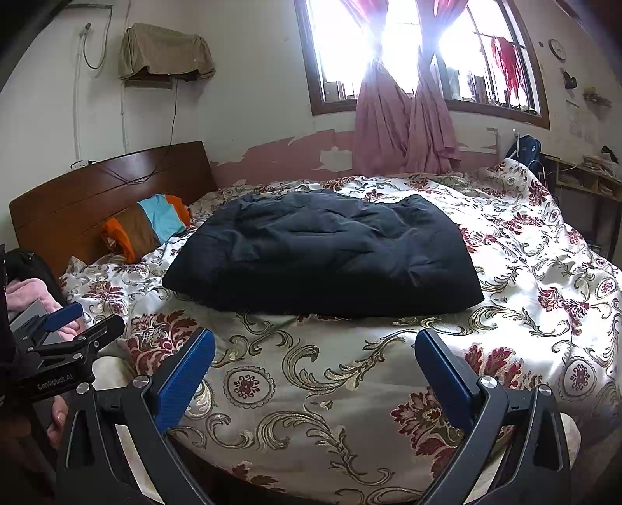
Q: Compared with point [391, 222], is point [170, 249] farther from the camera? (Y/N)
A: Y
Q: Compared with point [387, 209], is point [353, 439] farther from the camera? (Y/N)
A: N
Q: Compared with point [170, 319], is point [412, 180] farther from the camera? (Y/N)
A: Y
Q: Between point [353, 439] and point [170, 319], what's the distance (inches)? Digits only.
A: 14.1
